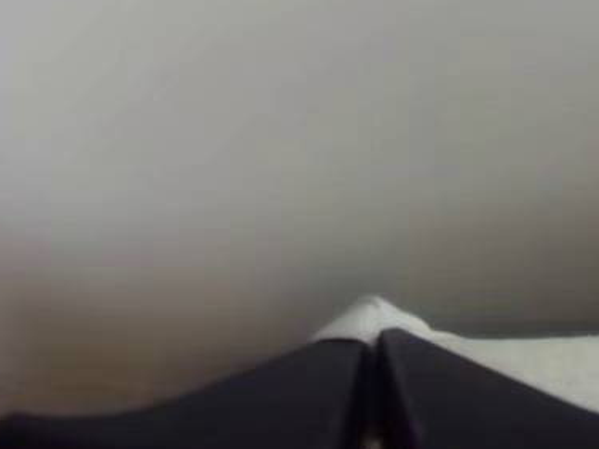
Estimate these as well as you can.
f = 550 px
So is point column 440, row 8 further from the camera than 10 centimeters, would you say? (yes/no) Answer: Yes
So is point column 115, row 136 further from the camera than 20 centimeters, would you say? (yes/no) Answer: Yes
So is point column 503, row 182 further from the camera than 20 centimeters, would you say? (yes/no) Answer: Yes
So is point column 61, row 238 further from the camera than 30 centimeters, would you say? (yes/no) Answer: Yes
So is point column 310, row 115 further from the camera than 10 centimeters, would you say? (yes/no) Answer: Yes
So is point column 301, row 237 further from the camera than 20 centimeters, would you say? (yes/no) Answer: Yes
